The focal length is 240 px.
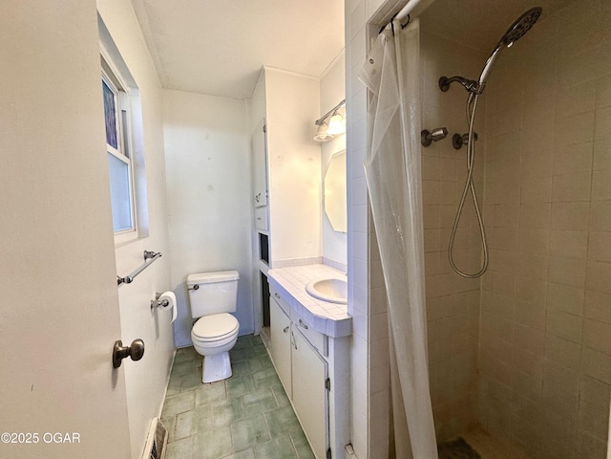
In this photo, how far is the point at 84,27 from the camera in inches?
21.4

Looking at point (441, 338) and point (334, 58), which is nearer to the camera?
point (441, 338)

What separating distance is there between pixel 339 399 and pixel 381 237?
2.62 feet

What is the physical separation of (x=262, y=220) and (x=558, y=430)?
7.38 ft

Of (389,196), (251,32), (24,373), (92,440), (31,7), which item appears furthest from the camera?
(251,32)

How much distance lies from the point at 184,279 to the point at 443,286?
7.48ft

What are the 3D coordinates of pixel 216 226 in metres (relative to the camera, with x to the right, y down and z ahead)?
(-0.95, -0.04, 2.51)

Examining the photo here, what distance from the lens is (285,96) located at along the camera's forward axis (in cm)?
201

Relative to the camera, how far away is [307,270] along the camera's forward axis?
1996 millimetres

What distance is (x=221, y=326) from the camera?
1.98 metres

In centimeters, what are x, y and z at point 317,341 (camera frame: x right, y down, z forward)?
(6, 57, 121)

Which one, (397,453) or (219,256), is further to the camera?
(219,256)

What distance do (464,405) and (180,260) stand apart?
8.30 ft

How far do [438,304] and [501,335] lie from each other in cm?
45

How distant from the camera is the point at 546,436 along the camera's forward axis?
1188mm

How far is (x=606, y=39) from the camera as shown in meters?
0.98

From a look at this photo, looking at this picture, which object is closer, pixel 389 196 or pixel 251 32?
pixel 389 196

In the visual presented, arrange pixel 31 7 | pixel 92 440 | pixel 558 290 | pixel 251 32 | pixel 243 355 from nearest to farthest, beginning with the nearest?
1. pixel 31 7
2. pixel 92 440
3. pixel 558 290
4. pixel 251 32
5. pixel 243 355

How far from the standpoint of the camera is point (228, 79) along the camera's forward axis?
215cm

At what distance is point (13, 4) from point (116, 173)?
1.18 metres

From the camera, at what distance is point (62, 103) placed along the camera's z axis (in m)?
0.44

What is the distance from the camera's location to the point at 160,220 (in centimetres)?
196

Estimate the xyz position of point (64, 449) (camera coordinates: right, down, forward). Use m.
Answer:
(-0.38, 0.35, 0.37)
